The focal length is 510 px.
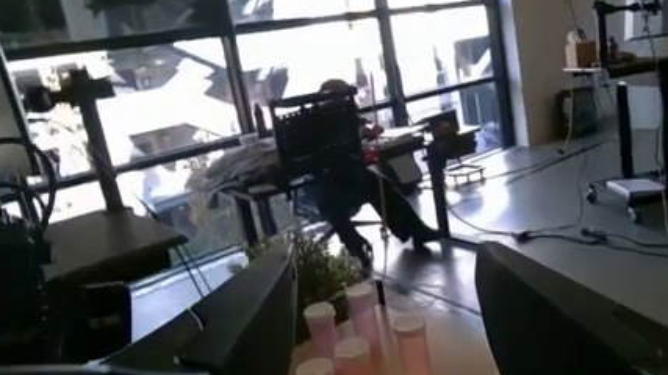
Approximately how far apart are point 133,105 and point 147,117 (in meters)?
0.124

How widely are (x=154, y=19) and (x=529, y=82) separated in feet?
11.704

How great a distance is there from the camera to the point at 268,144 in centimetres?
263.1

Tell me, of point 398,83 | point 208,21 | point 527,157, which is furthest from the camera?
point 527,157

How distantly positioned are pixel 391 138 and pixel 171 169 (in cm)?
165.5

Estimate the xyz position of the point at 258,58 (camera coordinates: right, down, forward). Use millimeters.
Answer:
(-577, -1000, 3914)

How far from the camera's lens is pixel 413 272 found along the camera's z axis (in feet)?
9.970

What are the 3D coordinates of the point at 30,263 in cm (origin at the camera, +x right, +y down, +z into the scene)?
(-25.2, 6.3, 42.6)

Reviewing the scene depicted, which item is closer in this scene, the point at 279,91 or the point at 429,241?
the point at 429,241

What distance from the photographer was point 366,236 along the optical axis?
11.255ft

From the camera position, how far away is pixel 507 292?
0.090 metres

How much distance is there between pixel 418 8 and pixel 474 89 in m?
1.049

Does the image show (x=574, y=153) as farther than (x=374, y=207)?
Yes

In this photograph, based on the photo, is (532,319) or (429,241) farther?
(429,241)

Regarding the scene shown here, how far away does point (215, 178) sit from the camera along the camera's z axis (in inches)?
107.88

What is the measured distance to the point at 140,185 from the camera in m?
3.555

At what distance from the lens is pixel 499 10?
4.977m

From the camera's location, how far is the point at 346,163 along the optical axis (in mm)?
2659

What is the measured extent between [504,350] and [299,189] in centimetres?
266.8

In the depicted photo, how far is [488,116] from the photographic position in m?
5.255

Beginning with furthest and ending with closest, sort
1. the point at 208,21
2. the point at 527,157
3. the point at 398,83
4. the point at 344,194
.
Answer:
the point at 527,157
the point at 398,83
the point at 208,21
the point at 344,194

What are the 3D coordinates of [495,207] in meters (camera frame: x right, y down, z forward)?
(1.229, 0.148, 3.830)

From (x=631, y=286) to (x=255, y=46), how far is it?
2.966m
